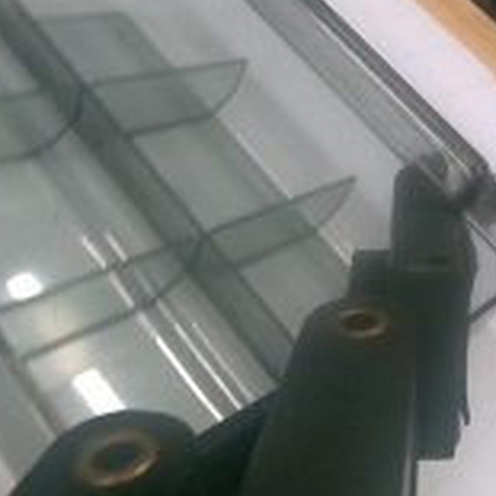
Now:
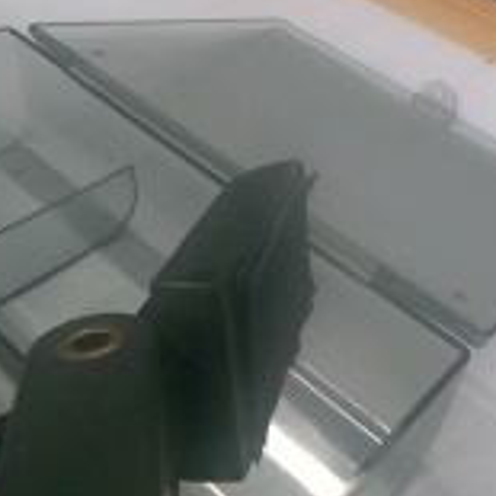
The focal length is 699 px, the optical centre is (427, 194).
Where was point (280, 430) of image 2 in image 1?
hidden
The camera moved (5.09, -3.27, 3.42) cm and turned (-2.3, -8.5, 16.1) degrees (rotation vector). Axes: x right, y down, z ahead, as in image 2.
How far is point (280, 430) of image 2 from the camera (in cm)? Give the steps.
Same point in image 1: hidden, so can't triangulate
Depth by eye ≈ 18.1 cm
